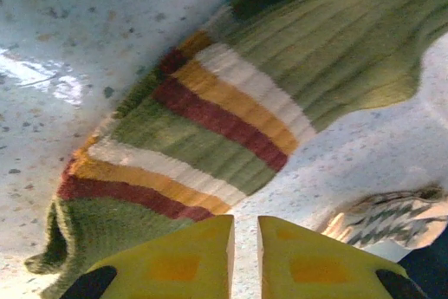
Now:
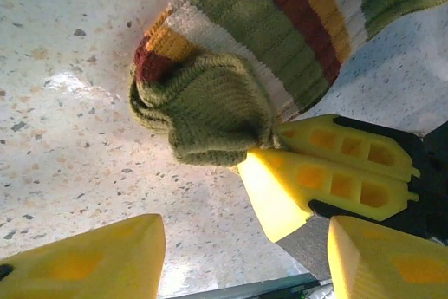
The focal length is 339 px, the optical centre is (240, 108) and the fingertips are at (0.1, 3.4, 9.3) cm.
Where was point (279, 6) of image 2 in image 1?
[205, 126]
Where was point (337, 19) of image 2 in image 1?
[275, 124]
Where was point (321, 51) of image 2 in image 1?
[260, 150]
